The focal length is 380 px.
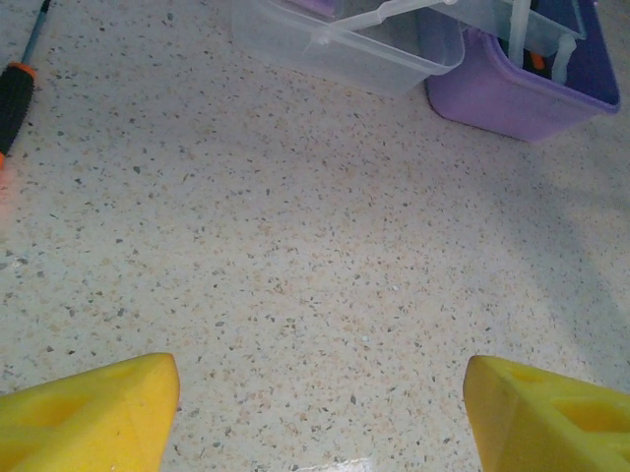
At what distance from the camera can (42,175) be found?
0.181 meters

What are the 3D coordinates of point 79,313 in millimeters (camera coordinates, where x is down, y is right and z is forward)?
(35, -107, 173)

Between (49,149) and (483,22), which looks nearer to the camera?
(49,149)

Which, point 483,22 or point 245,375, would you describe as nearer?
point 245,375

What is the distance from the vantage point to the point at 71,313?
0.563 ft

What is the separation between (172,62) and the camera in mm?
226

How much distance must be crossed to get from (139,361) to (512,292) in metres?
0.292

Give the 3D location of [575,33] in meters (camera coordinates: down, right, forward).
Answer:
(-0.133, 0.172, 0.250)

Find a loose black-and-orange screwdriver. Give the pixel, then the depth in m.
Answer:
[15,98], 0.175 m

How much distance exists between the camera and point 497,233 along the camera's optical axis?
0.312 m

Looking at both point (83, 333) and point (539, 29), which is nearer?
point (83, 333)

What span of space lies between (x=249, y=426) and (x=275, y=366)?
31 mm

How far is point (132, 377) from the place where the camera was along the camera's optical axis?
0.077m

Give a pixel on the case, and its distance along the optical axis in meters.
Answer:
(502, 93), 0.280 meters

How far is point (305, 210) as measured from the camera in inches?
9.41

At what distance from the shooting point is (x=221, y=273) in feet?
0.677

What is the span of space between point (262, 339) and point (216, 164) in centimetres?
10.2

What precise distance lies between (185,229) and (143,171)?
38 mm

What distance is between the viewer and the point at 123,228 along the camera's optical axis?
191 millimetres
